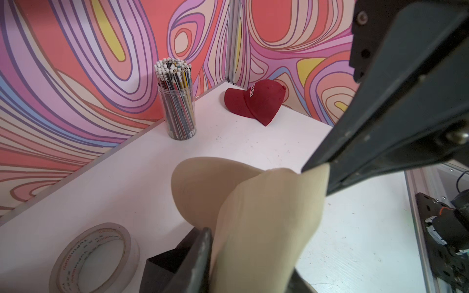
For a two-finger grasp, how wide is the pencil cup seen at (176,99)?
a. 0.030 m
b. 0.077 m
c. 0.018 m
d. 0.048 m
b

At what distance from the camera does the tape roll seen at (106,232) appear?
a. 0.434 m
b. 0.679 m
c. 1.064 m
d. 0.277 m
d

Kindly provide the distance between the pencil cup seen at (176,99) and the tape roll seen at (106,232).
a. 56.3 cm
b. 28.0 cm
b

